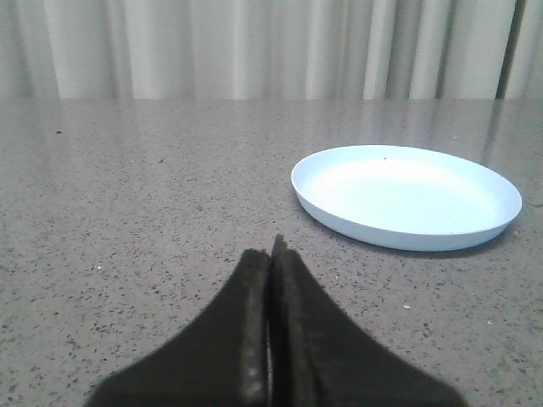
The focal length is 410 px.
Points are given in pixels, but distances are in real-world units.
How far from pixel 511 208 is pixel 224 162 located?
27.3 centimetres

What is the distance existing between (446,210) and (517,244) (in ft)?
0.200

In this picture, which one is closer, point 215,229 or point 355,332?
point 355,332

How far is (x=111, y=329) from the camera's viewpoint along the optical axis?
0.724ft

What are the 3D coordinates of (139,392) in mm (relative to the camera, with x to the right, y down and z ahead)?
(-17, 27, 55)

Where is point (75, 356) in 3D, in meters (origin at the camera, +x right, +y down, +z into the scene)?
(-0.095, 0.084, 0.204)

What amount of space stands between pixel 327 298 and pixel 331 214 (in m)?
0.210

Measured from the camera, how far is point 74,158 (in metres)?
0.459

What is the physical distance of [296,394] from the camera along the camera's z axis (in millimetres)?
69

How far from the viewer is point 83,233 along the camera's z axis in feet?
1.020

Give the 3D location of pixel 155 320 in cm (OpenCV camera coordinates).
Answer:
(-6.3, 7.4, 22.7)

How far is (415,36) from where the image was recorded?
732mm

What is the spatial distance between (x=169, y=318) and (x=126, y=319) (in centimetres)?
2.3

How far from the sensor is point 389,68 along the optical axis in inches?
29.51

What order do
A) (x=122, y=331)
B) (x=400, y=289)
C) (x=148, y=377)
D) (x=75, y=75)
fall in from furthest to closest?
(x=75, y=75) → (x=400, y=289) → (x=122, y=331) → (x=148, y=377)

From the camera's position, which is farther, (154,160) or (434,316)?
(154,160)

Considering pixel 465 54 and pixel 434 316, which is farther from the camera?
pixel 465 54

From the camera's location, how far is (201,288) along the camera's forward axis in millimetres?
253

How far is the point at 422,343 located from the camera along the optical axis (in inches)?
8.42

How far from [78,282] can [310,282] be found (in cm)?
20.6

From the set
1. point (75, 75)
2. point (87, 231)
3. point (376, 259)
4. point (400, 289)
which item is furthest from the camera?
point (75, 75)

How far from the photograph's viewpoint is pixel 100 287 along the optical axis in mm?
253

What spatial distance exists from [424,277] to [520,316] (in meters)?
0.054
